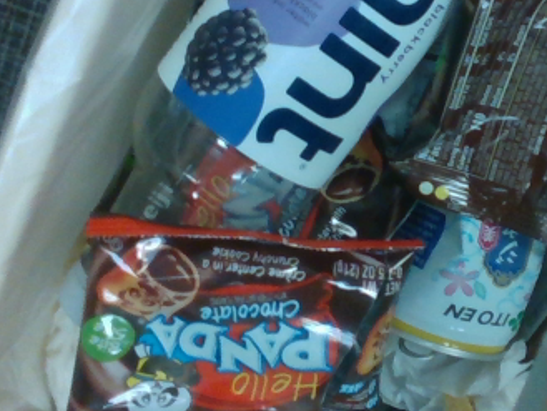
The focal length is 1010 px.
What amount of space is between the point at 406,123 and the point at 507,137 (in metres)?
0.03

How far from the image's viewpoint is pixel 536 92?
27.2cm

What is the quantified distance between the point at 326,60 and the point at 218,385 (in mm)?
91

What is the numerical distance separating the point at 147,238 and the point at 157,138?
28 millimetres

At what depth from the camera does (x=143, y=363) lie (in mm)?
271

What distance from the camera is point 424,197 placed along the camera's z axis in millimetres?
282

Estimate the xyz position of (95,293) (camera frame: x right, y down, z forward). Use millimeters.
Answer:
(-44, 22, 260)

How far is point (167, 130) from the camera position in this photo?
264 mm

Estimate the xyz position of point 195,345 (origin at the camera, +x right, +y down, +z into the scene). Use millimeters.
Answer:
(-20, 36, 270)

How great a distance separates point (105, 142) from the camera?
0.27m

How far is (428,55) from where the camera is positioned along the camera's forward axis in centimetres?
28.0

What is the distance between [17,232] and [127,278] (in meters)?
0.03

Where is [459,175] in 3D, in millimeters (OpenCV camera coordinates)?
(52, -8, 280)

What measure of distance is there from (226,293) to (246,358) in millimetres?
20

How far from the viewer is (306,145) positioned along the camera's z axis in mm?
261

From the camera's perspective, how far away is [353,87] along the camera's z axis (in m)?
0.26

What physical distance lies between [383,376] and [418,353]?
0.042 ft

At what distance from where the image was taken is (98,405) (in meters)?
0.28
